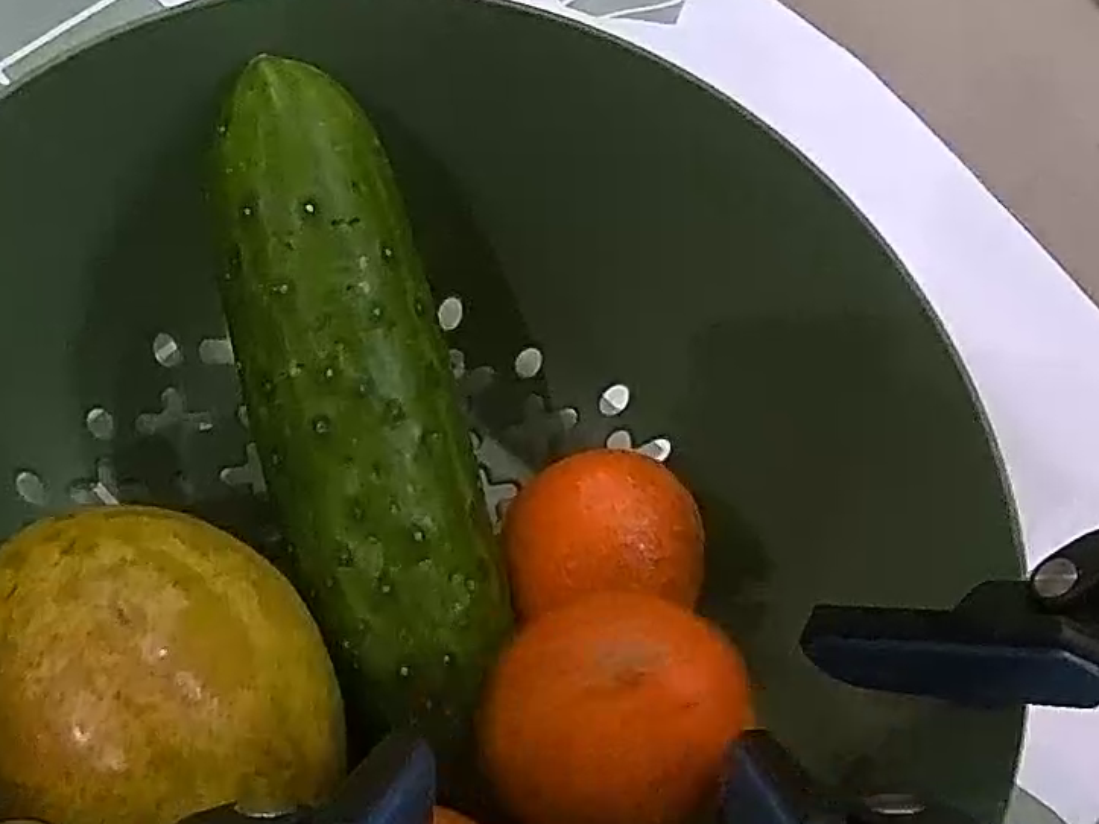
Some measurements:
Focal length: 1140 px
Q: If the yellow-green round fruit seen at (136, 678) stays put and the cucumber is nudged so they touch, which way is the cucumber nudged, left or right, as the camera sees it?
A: left
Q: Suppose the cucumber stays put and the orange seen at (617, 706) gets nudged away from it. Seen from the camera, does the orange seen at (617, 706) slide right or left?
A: right
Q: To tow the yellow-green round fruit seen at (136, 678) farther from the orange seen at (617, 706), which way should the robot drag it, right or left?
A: left
